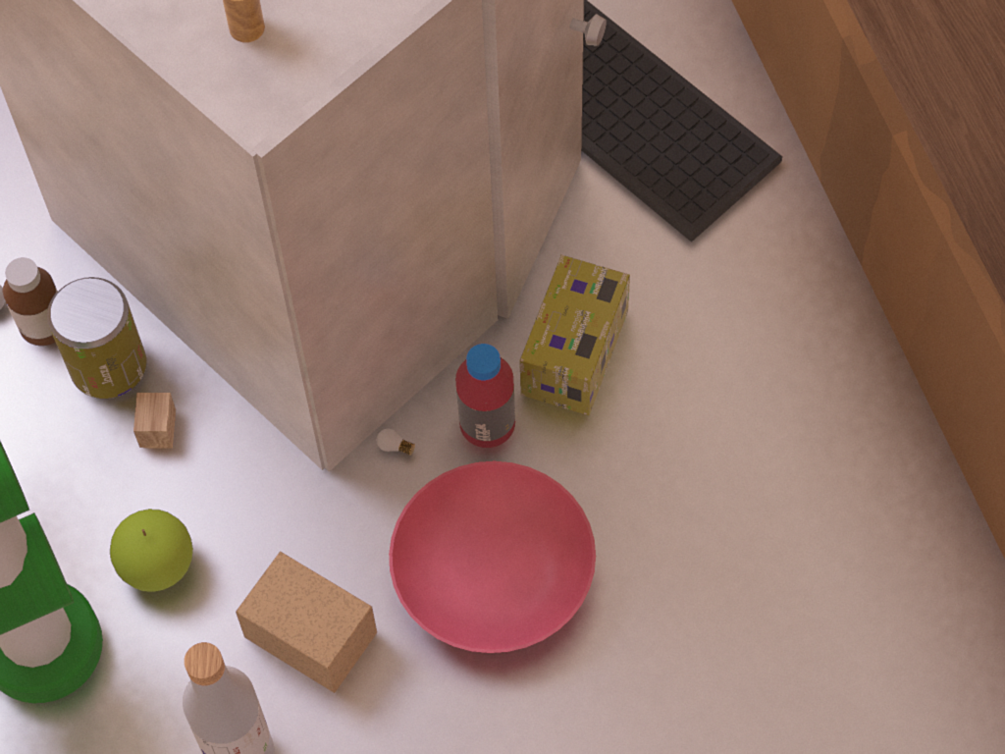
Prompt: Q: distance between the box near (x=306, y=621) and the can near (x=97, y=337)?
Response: Around 0.33 metres

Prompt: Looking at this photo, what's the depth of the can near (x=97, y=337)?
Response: Around 2.04 metres

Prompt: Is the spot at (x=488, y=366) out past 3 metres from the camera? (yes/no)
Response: No

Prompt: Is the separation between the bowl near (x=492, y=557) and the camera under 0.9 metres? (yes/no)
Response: No

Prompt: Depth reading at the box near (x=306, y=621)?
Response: Around 1.95 metres

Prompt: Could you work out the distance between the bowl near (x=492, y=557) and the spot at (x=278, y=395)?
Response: Around 0.24 metres

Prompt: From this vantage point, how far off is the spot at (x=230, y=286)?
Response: Around 1.90 metres

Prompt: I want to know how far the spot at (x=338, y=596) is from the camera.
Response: Around 1.97 metres

